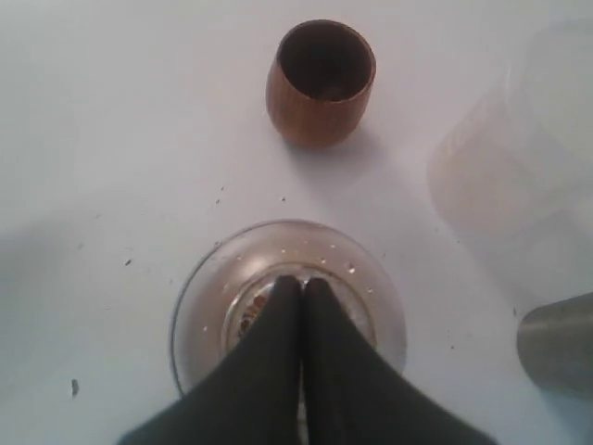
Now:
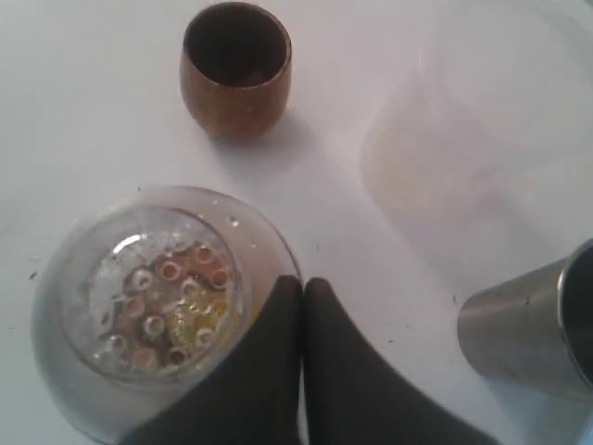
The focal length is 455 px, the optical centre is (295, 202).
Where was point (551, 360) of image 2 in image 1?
out of view
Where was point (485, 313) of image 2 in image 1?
[547, 328]
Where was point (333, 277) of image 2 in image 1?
[397, 283]
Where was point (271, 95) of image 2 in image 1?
[355, 109]
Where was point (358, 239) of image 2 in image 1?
[422, 248]
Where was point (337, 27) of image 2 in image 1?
[409, 42]
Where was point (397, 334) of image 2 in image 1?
[457, 341]
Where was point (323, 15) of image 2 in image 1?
[396, 30]
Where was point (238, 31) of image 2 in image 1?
[325, 47]
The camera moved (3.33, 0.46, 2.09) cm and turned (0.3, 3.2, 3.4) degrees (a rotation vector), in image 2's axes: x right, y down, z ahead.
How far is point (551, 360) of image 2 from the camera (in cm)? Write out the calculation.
Same point in image 1: out of view, so can't triangulate
Depth ≈ 22.3 cm
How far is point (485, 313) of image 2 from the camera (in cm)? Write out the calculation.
Same point in image 1: (547, 328)
Lens distortion: small
Without the rotation = (547, 328) rotated by (-0.3, -3.2, -3.4) degrees = (522, 313)
Disparity in x = 522 - 485 = 37 px
Pixels from centre = 522 - 295 = 227 px
Depth = (focal length * move right - pixels from centre * move ahead) / disparity = (455 * 3.33 - 227 * 2.09) / 37 = (1515.15 - 474.43) / 37 = 1040.72 / 37 = 28.1 cm
